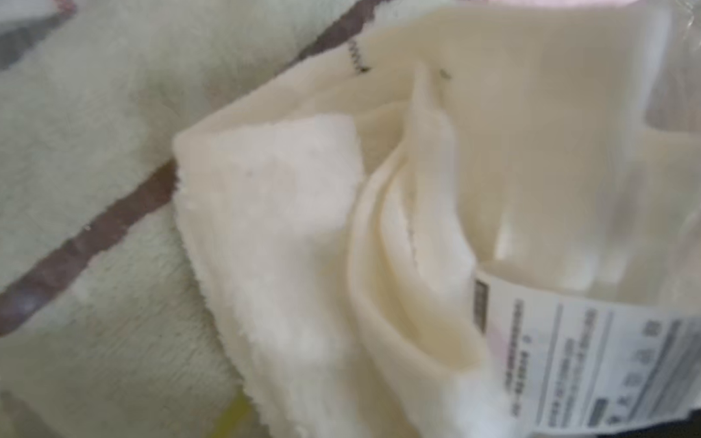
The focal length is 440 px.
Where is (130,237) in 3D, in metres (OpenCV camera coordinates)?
(-0.052, 0.004, 0.097)

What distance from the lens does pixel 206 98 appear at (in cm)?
10.5

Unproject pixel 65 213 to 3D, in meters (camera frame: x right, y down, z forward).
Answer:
(-0.063, -0.001, 0.091)

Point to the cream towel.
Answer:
(298, 285)

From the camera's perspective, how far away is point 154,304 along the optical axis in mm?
100

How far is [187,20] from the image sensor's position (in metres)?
0.106

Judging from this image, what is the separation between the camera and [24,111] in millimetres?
89

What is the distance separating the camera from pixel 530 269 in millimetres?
90

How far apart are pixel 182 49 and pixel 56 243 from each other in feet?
0.167

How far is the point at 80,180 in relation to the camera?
9.3 cm

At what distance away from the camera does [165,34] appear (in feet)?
0.340

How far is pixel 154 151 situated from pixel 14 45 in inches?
1.31

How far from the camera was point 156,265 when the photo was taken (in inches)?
3.94
